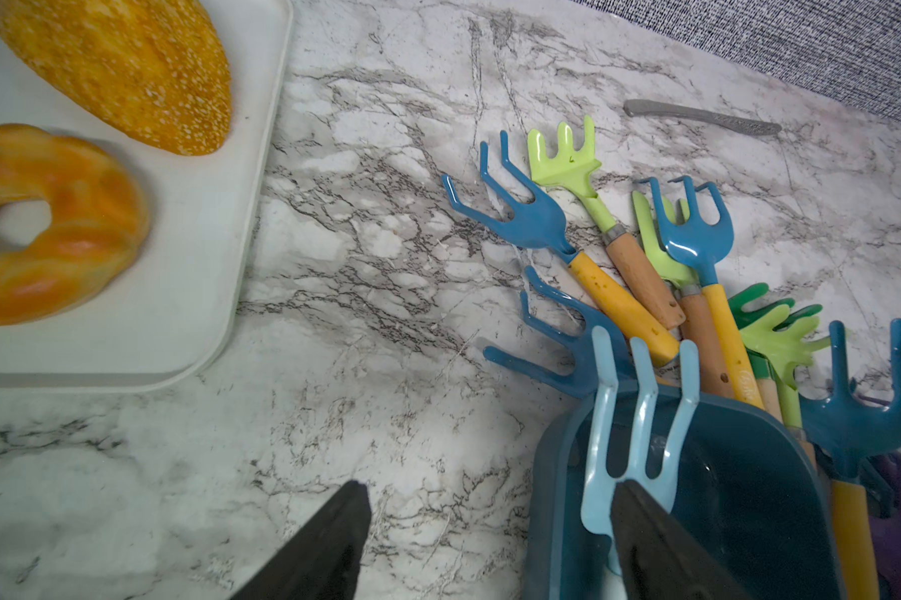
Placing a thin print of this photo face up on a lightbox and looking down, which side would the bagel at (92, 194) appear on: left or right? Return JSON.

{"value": "left"}

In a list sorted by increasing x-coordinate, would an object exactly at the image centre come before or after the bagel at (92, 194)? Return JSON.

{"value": "after"}

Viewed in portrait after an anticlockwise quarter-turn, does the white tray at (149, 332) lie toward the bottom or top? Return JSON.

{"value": "bottom"}

